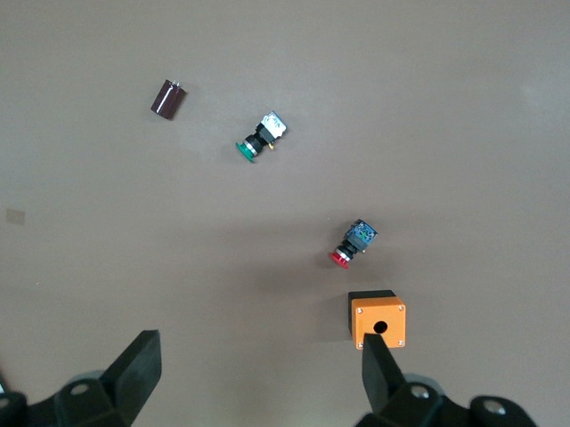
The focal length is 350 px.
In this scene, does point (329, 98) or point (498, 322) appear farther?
point (498, 322)

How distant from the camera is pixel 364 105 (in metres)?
0.54

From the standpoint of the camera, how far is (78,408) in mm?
98

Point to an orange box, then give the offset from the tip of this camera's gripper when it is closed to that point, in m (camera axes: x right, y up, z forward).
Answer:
(378, 323), offset (0.157, -0.114, 0.386)

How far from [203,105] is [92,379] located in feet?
1.58

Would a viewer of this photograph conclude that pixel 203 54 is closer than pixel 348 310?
Yes

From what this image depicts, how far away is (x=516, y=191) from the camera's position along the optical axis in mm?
563

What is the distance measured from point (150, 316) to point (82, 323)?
0.12 metres

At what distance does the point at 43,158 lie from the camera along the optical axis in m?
0.54

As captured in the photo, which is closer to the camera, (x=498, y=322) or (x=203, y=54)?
(x=203, y=54)

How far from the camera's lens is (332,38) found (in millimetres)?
521

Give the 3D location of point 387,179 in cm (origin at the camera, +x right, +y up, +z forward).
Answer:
(16.3, 5.8, 55.7)

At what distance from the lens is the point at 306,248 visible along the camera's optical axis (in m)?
0.57

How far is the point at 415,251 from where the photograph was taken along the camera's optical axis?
0.58 m

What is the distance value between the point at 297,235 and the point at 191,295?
208mm

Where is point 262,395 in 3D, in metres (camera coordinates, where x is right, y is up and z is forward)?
(-0.045, -0.325, 0.616)

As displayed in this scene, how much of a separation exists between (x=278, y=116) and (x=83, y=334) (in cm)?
50.1

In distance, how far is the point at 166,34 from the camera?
51.7cm
